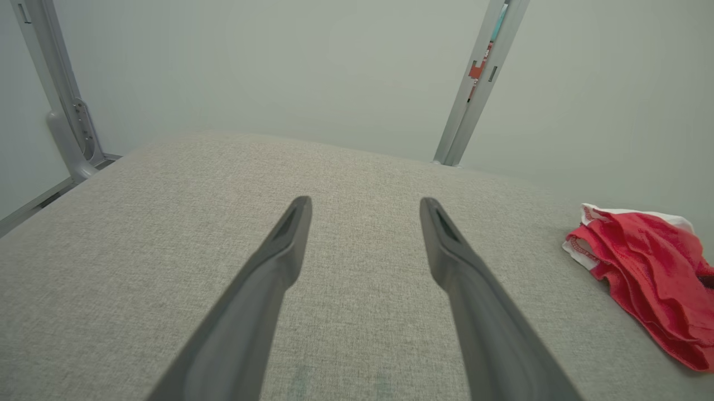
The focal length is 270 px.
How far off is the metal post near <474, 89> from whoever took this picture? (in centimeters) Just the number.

65.5

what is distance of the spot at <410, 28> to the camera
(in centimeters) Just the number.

59.0

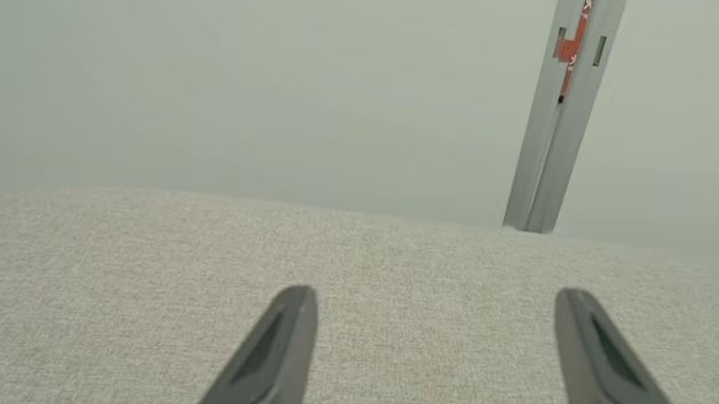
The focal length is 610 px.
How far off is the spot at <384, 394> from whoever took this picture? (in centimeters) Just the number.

28.1

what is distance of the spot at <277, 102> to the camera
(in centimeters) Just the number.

76.7

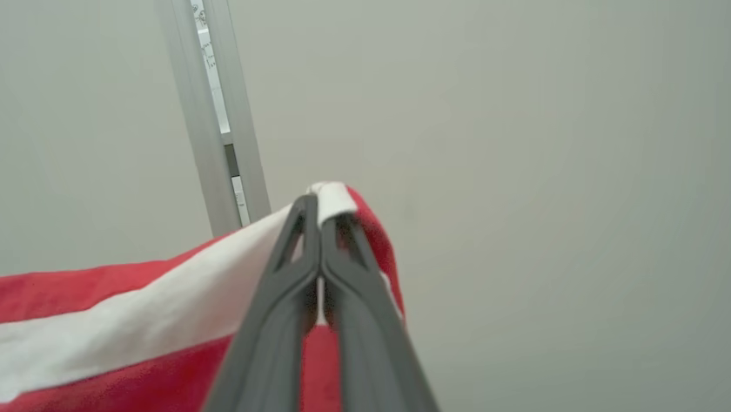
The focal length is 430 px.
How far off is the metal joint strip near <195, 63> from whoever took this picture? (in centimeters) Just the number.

51.3

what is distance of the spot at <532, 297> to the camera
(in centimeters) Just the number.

55.9

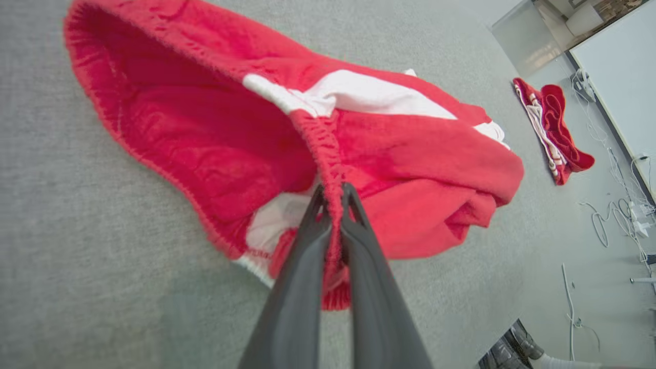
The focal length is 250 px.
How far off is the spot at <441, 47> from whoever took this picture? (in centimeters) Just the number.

32.7

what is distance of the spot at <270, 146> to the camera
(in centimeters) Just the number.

12.8

